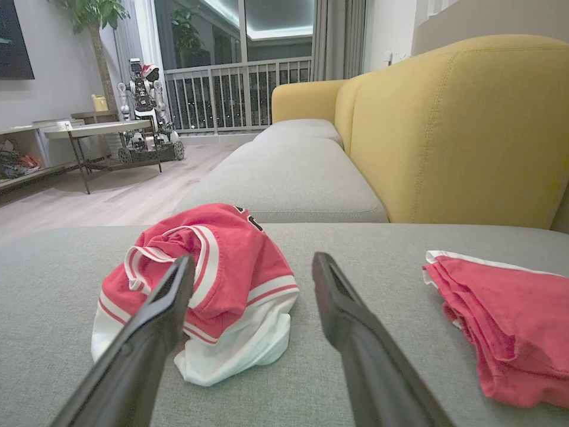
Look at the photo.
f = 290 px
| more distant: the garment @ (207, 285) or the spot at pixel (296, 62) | the spot at pixel (296, 62) |
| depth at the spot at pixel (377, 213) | 2.4 feet |
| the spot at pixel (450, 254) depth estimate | 1.1 feet |
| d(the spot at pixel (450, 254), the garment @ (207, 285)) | 0.9 feet |
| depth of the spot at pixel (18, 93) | 7.7 feet |
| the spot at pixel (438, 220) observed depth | 2.2 feet |
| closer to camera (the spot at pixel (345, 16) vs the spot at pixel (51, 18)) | the spot at pixel (51, 18) |
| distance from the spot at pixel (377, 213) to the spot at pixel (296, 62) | 12.0 feet |
